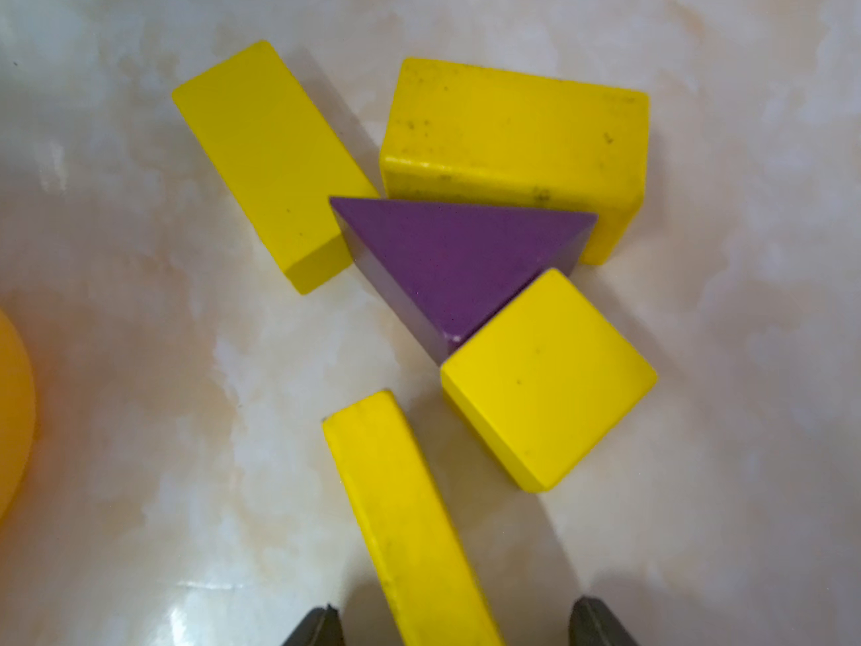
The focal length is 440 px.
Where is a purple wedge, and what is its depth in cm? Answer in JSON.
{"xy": [455, 264], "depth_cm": 9.0}
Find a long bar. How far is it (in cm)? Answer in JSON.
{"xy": [420, 544], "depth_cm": 7.7}
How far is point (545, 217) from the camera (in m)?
0.09
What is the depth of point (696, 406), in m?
0.11
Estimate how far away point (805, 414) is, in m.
0.11
